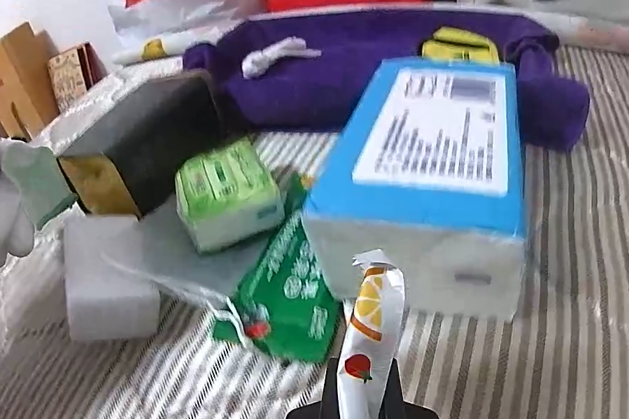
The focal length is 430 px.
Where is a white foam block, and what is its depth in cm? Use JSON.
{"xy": [108, 275], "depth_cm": 20.1}
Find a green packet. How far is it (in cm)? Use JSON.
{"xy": [290, 296], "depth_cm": 20.8}
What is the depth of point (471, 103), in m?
0.208
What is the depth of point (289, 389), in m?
0.184
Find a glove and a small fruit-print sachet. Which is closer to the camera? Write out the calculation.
Glove: at (3, 206), depth ≈ 18.5 cm
Small fruit-print sachet: at (371, 345), depth ≈ 9.7 cm
Compare the depths: 9.7 < 18.5
Closer: small fruit-print sachet
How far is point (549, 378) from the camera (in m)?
0.169
